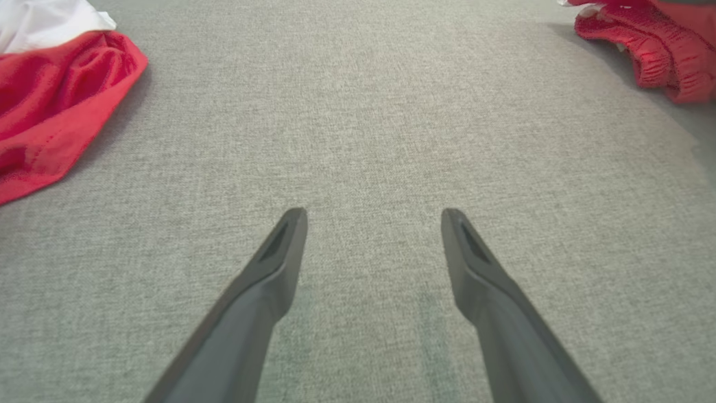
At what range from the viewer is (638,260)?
0.477 feet

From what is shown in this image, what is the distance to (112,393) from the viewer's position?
10.6 centimetres

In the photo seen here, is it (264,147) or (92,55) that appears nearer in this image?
(264,147)

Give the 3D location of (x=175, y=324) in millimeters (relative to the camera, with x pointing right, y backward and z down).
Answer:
(-65, -119, 44)

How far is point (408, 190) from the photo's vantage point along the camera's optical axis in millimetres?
158

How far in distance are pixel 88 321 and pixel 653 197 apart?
0.844 feet

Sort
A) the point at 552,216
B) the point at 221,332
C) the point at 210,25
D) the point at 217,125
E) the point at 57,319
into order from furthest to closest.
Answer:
1. the point at 210,25
2. the point at 217,125
3. the point at 552,216
4. the point at 57,319
5. the point at 221,332

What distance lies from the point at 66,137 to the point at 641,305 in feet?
0.849

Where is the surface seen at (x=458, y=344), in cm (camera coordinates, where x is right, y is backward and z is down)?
(3.7, -12.2, 5.3)

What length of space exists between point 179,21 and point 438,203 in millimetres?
243

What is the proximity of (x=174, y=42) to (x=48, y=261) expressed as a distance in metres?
0.168

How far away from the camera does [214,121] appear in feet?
0.582

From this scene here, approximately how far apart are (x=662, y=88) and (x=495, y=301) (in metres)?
0.257

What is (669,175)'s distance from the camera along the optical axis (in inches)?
6.91

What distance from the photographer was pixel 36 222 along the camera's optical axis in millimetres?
137

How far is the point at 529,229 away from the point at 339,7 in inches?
9.62

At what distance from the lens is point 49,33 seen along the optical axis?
18.2 cm

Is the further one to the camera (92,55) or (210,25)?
(210,25)

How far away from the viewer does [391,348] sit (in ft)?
0.394

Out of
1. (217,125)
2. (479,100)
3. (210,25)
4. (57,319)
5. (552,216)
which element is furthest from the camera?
(210,25)

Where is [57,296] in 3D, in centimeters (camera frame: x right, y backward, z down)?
(-11.1, -12.1, 3.5)

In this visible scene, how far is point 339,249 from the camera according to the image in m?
0.139
